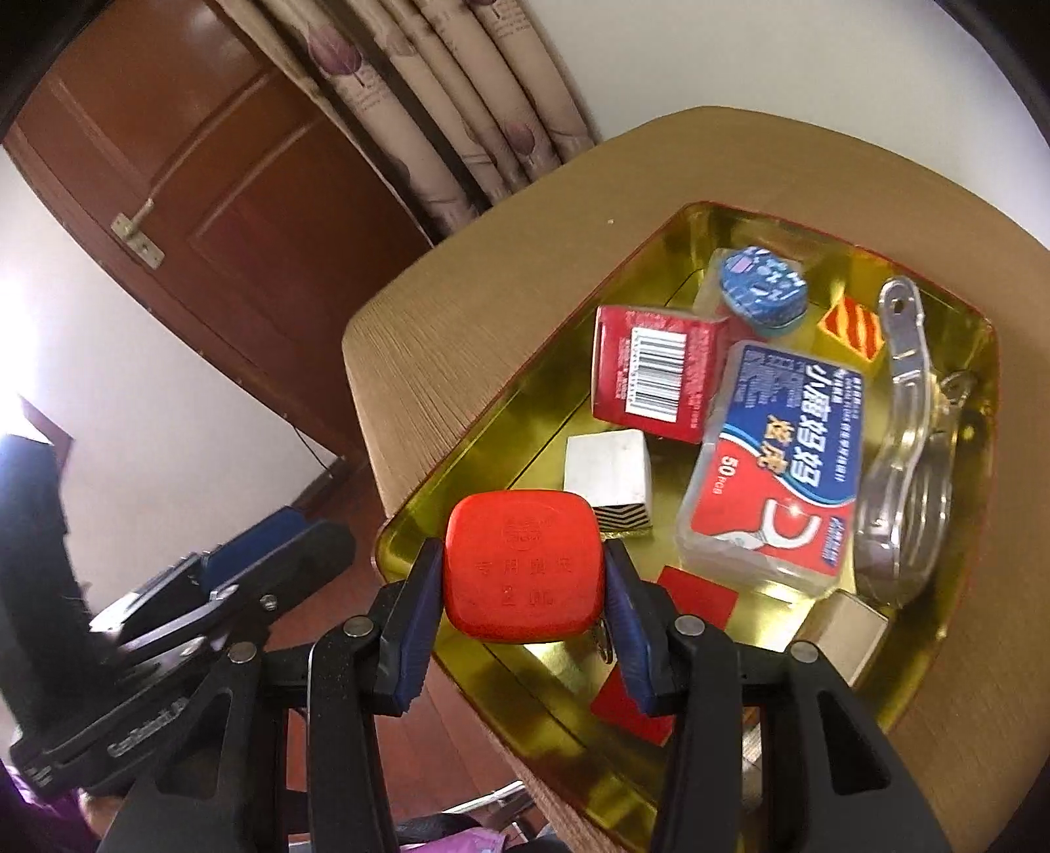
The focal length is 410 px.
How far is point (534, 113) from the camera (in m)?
0.61
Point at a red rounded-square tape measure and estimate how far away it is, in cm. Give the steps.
Position in the image: (523, 555)
Endpoints: (444, 566), (602, 566)
Apparent size = 602 - 444 = 158 px
True size ≈ 4.6 cm
Depth = focal length · true size / apparent size = 410 · 4.6 / 158 = 11.9 cm
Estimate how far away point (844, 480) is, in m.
0.10
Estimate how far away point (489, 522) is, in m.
0.12
